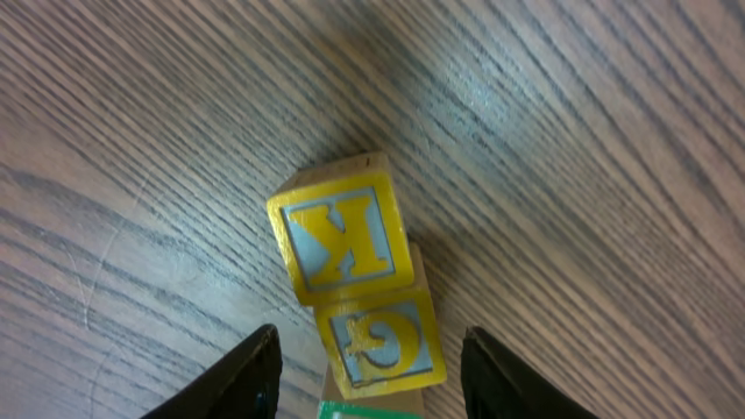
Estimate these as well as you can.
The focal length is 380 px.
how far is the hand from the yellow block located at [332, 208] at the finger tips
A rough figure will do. about 4 cm
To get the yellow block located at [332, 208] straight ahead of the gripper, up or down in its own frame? up
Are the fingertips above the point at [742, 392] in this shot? yes
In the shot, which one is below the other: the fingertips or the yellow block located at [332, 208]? the fingertips
